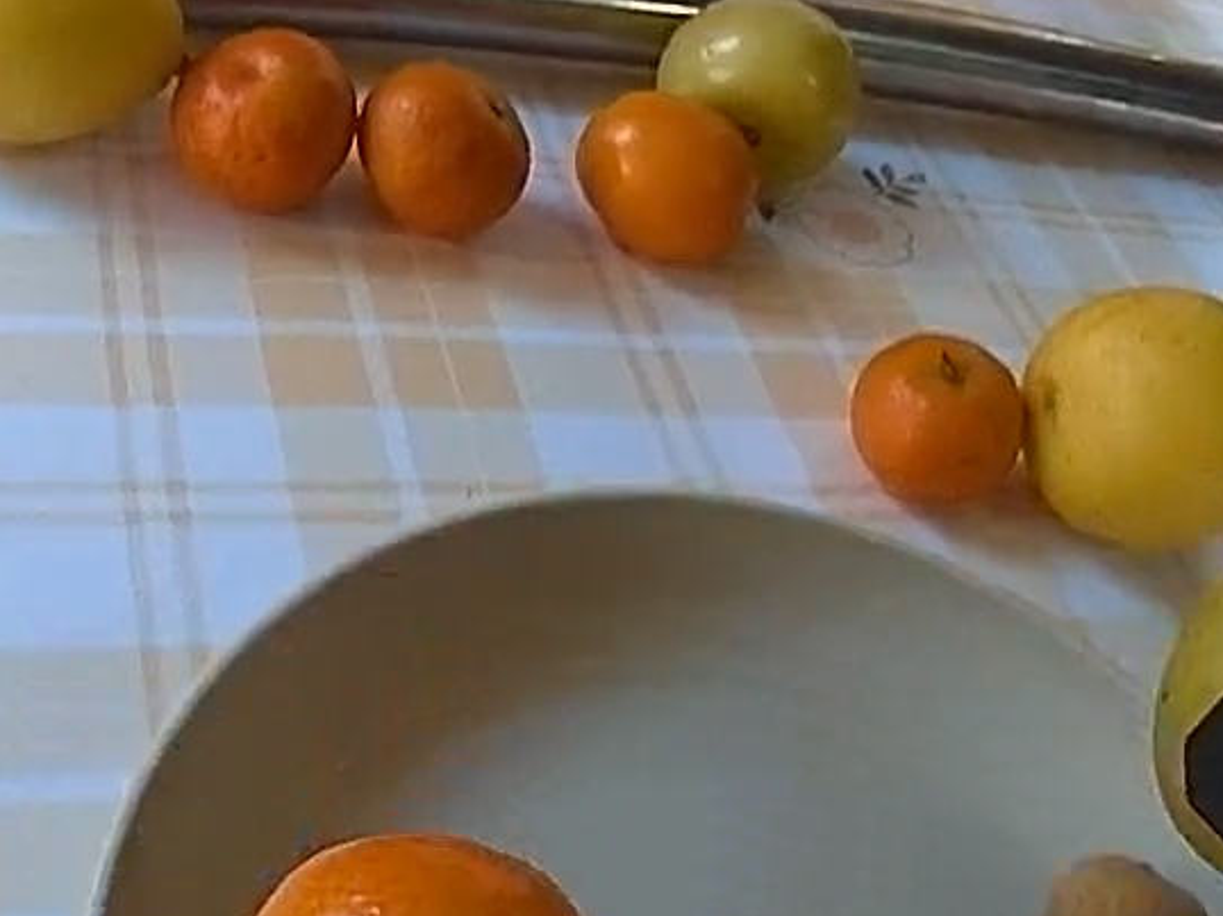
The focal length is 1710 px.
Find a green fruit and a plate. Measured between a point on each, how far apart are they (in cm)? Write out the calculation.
Green fruit: pixel (769, 62), depth ≈ 36.5 cm
Plate: pixel (805, 771), depth ≈ 27.5 cm
Difference across the image ≈ 15.0 cm
Depth difference = 36.5 - 27.5 = 9.0 cm
Distance = √(difference across the image² + depth difference²) = √(15.0² + 9.0²) = 17.5 cm
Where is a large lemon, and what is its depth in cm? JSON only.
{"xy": [23, 12], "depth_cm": 31.6}
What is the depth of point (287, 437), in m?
0.31
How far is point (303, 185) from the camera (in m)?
0.34
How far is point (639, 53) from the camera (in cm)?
40.6
